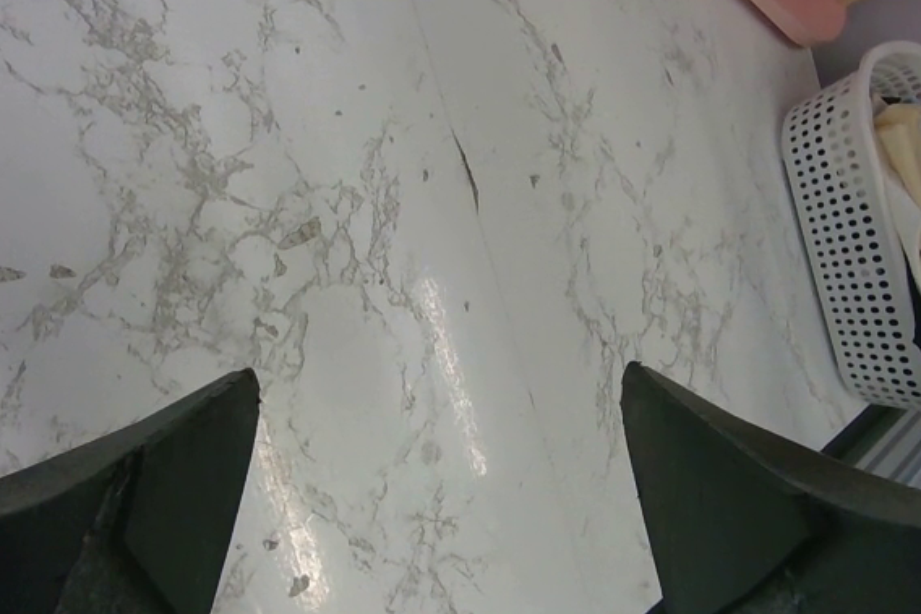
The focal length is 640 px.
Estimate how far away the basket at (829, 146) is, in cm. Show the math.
Actual size ≈ 31.7 cm
Edge pixels: (865, 56), (869, 401)
Size in pixels = √((869 − 865)² + (401 − 56)²) = 345 px
Distance from the camera = focal length × actual size / size in pixels = 640 × 31.7 / 345 = 58.8 cm
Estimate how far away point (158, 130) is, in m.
0.283
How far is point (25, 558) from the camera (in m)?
0.067
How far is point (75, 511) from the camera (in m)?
0.076
